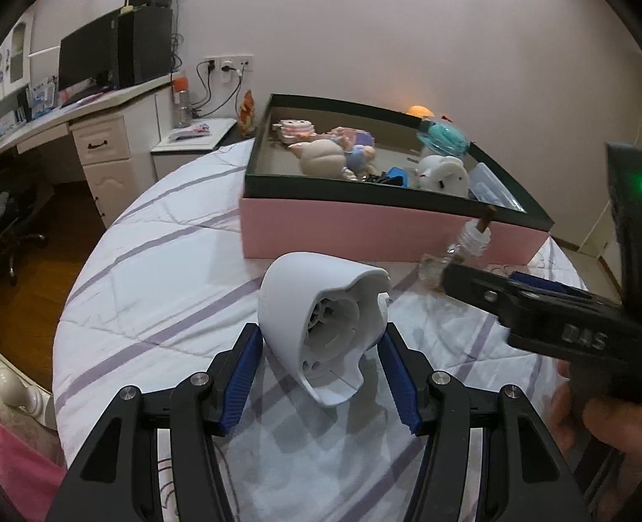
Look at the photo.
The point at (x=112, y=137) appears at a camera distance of 624 mm.
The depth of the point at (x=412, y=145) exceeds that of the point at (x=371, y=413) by 234 mm.
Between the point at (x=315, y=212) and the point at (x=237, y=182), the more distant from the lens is the point at (x=237, y=182).
